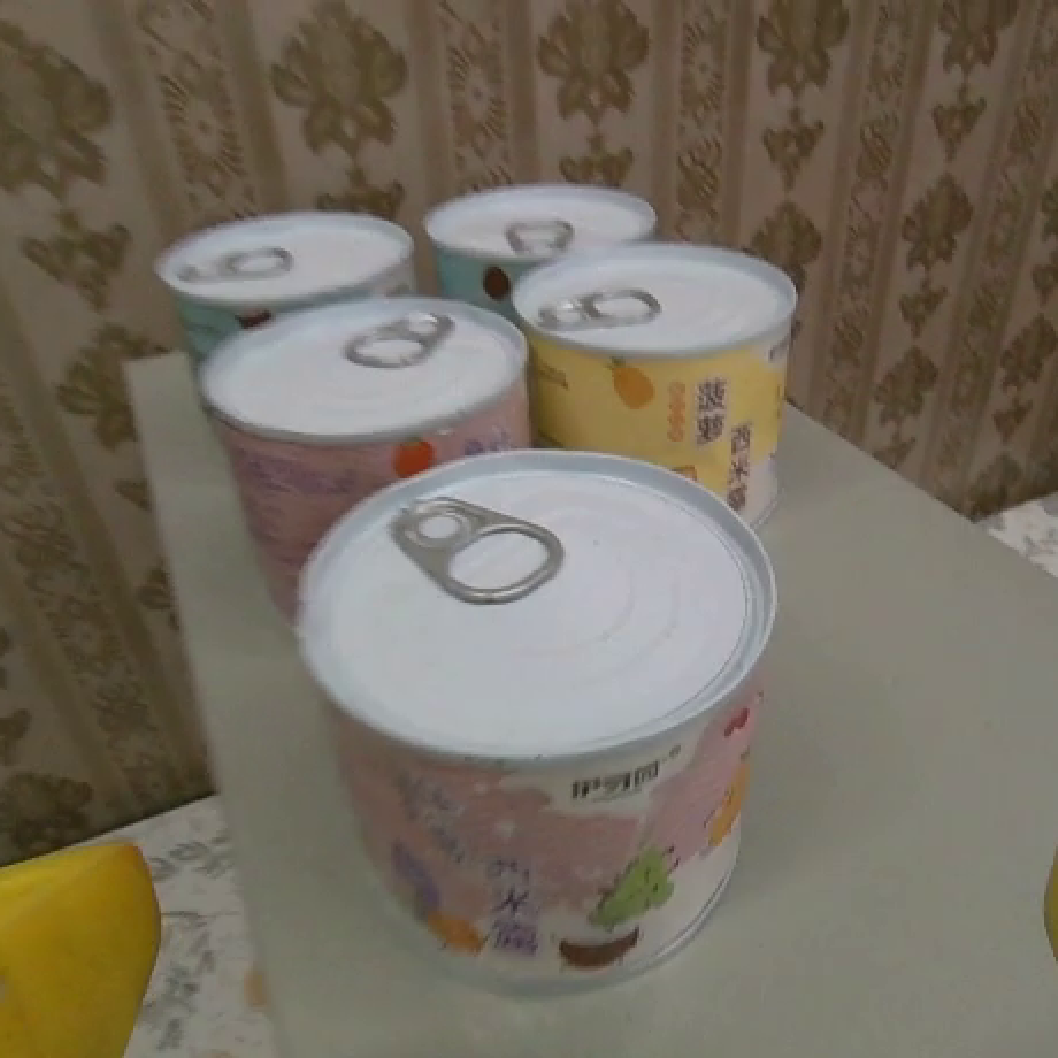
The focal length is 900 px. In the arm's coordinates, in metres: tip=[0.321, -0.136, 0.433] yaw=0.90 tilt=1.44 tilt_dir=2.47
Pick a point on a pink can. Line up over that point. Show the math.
Pink can: at (530, 714)
Spot straight below the gripper: below the image
Error right in the image ~ -0.009 m
Error up in the image ~ 0.029 m
Image right, in the arm's axes = (cos(yaw), sin(yaw)) = (cos(0.90), sin(0.90)) = (0.622, 0.783)
Image up, in the arm's axes = (-sin(yaw), cos(yaw)) = (-0.783, 0.622)
Move = error right * image right + error up * image up = -0.009 * (0.622, 0.783) + 0.029 * (-0.783, 0.622) = (-0.028, 0.011) m
Target = tip + move = (0.321, -0.136) + (-0.028, 0.011) = (0.293, -0.125) m
Distance to move = sqrt((-0.028)**2 + 0.011**2) = 0.030 m
Already lined up (within 0.02 m)? 0.030 >= 0.02, so no
